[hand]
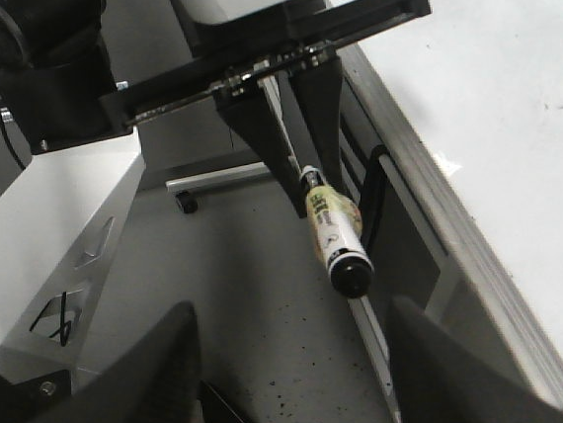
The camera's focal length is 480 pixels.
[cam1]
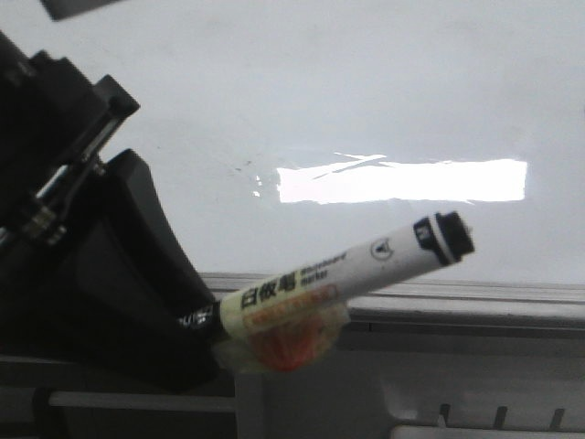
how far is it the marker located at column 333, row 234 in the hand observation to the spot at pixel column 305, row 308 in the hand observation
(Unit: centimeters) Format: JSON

{"value_cm": 103.7}

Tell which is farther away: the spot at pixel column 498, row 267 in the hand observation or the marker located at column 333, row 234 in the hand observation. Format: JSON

{"value": "spot at pixel column 498, row 267 in the hand observation"}

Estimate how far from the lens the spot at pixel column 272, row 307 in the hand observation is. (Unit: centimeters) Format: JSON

{"value_cm": 120.4}

